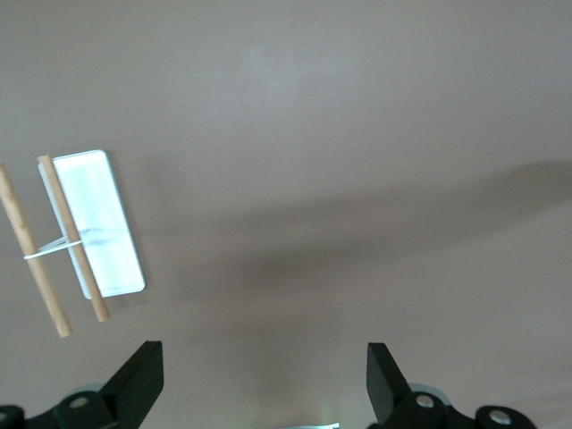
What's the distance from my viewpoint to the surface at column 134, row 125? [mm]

About 528 mm

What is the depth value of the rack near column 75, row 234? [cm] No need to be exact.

About 46 cm

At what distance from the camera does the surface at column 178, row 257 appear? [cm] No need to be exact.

About 58 cm

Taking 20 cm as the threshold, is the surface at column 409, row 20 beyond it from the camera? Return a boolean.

True

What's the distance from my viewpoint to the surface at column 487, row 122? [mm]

About 527 mm

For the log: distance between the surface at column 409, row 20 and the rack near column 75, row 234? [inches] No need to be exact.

About 22 in

